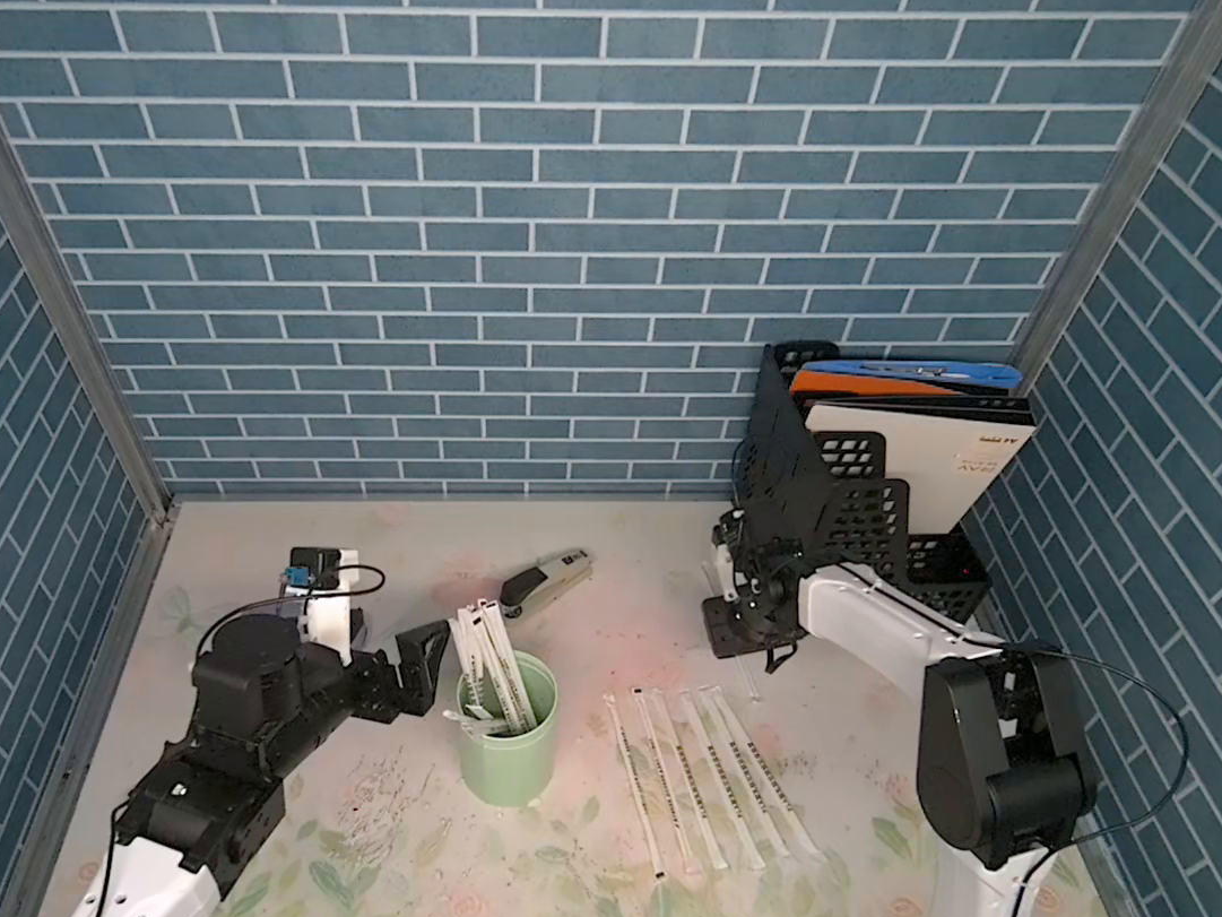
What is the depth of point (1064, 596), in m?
1.025
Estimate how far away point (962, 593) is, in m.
1.054
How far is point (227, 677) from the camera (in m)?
0.527
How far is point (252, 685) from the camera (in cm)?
53.6
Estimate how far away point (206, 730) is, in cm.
55.5
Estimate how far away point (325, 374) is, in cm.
110.7
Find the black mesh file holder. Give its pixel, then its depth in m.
(794, 477), 0.971 m
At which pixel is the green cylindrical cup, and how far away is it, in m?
(513, 768), 0.874 m
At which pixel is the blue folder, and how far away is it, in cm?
(961, 378), 96.9 cm
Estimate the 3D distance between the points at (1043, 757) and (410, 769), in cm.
63.8
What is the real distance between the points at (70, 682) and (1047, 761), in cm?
103.8
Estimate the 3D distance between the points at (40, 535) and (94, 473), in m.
0.157
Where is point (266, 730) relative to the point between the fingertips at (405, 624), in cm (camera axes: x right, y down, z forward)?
-6.6, 5.9, -19.2
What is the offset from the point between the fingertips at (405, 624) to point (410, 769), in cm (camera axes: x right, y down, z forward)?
-2.4, 18.1, 21.3
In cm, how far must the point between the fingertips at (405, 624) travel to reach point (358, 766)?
29.0
